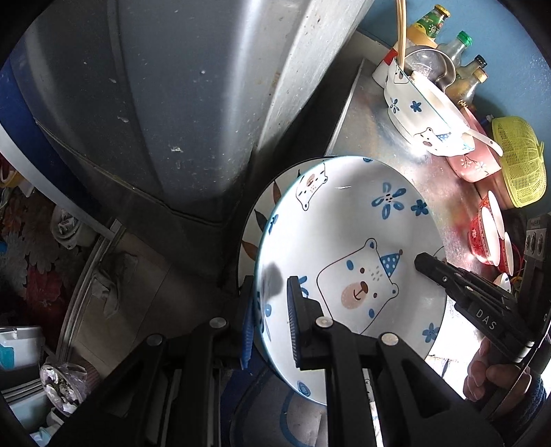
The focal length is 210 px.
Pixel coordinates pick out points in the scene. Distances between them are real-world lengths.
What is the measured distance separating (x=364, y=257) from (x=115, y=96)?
197 mm

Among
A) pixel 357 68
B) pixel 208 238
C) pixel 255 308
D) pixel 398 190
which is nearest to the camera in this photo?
pixel 255 308

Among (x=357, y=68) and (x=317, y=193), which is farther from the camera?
(x=357, y=68)

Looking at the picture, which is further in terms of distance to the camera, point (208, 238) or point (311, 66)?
point (208, 238)

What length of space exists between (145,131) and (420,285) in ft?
0.761

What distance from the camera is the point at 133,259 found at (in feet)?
2.528

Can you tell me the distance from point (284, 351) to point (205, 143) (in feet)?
0.369

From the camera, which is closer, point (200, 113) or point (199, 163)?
point (200, 113)

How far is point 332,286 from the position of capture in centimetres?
14.4

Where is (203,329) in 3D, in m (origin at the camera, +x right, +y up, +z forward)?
(-0.028, -0.040, 0.071)

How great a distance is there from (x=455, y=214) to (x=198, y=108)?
39.7cm

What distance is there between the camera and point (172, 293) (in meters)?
0.775

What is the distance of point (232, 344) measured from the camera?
69mm

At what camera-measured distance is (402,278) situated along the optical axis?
0.531 feet

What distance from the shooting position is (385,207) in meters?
0.168

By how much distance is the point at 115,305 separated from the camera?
0.675 m

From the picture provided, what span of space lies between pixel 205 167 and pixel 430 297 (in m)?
0.203

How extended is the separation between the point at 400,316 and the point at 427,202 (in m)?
0.183

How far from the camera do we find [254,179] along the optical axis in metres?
0.199

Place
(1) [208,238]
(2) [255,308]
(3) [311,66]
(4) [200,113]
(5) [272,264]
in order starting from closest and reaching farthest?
(4) [200,113] < (2) [255,308] < (5) [272,264] < (3) [311,66] < (1) [208,238]

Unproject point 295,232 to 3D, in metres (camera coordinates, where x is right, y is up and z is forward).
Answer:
(0.013, -0.006, 0.135)

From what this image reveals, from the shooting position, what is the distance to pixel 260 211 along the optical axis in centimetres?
13.3

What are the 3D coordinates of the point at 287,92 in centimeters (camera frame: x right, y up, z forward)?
(0.9, 9.3, 13.1)
